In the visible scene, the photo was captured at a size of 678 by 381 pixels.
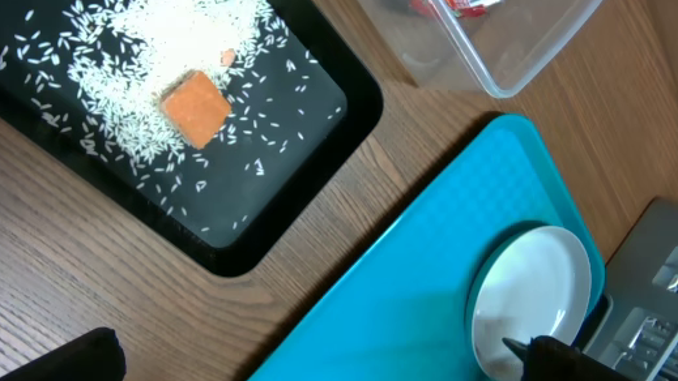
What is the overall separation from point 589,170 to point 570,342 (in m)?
0.21

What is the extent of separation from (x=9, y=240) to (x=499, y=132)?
421mm

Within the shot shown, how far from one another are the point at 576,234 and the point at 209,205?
1.380 feet

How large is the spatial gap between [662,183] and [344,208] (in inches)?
18.97

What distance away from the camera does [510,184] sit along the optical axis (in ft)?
1.49

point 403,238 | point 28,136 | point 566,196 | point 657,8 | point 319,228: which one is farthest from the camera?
point 657,8

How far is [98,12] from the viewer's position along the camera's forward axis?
0.27 metres

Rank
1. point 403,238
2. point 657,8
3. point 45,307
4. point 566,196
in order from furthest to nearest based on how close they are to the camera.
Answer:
point 657,8
point 566,196
point 403,238
point 45,307

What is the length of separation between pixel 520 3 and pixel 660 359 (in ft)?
1.32

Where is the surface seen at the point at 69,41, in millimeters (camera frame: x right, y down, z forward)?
(-171, -95, 264)

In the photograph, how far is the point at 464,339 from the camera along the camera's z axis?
0.46 m

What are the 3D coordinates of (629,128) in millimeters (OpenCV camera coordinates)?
(357, -76, 532)

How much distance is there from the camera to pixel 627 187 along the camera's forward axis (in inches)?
21.67

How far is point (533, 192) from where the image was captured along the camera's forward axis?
47.0 cm

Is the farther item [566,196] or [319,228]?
[566,196]

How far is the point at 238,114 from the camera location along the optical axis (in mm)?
319

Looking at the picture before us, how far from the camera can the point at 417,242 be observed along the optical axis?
0.41 metres

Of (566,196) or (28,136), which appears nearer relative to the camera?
(28,136)

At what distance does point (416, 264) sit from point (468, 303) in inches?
3.41

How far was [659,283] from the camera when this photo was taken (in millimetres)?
507

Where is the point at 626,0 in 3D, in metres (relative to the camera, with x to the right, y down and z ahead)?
(0.325, -0.215, 0.493)

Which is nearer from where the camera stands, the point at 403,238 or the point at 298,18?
the point at 298,18

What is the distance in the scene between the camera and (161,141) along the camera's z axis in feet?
0.98
